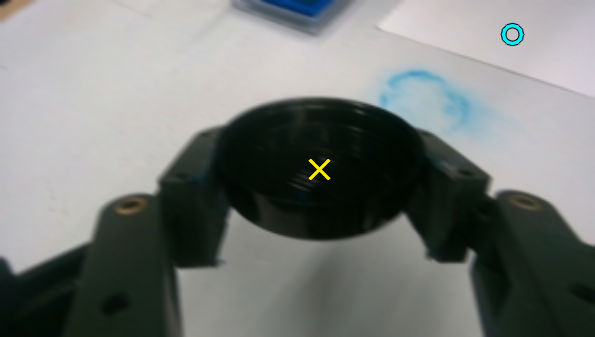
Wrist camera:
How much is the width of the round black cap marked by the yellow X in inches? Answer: 2.2 inches
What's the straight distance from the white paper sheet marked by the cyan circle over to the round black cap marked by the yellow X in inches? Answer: 6.7 inches
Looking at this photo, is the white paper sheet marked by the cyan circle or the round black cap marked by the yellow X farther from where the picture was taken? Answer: the white paper sheet
